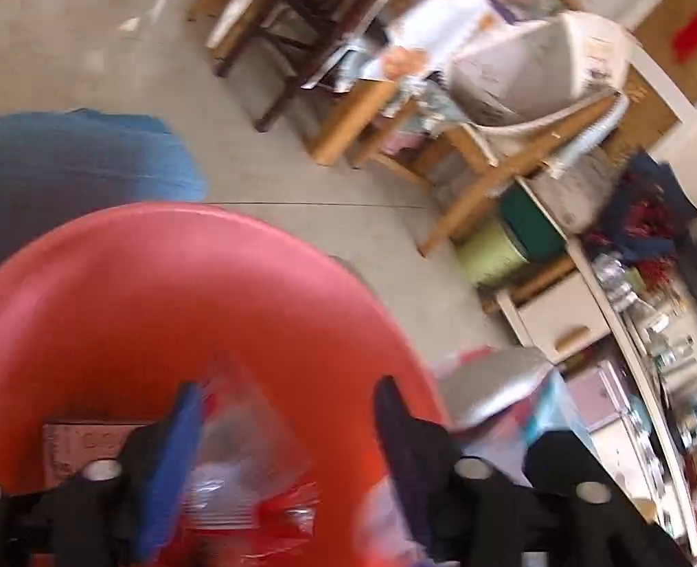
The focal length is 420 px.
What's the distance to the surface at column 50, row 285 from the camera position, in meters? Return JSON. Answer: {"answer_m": 0.134}
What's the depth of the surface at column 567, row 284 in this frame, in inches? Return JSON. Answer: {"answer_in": 53.6}
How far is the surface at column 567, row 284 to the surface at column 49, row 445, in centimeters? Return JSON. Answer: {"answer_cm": 152.8}
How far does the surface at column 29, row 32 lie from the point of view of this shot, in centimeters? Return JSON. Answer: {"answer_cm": 86.1}
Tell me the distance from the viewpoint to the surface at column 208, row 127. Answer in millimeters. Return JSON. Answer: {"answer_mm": 1130}
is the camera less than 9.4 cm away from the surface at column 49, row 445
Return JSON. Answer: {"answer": false}
